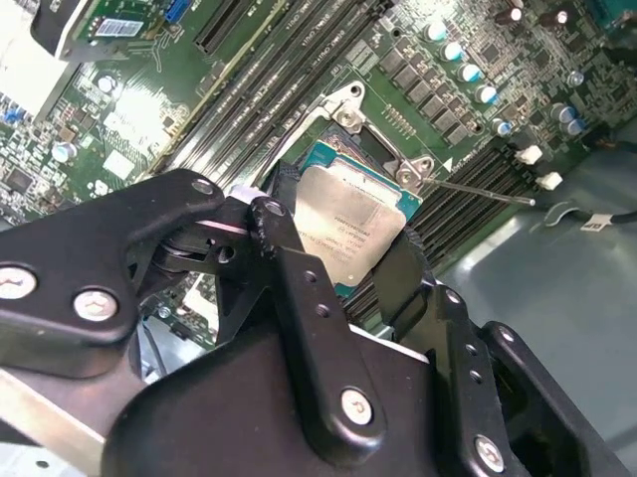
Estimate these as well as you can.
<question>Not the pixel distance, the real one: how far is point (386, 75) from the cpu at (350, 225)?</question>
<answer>Close to 96 mm.</answer>
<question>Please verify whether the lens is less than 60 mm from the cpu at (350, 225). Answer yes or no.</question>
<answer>No</answer>
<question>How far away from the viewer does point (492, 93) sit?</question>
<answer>Estimated at 195 mm.</answer>
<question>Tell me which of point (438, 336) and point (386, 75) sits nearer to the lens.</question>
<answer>I'd say point (438, 336).</answer>
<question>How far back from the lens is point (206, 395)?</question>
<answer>60 mm from the camera.</answer>
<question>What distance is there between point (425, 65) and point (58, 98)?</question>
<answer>~186 mm</answer>
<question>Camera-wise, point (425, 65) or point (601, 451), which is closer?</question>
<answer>Point (601, 451), by the look of it.</answer>
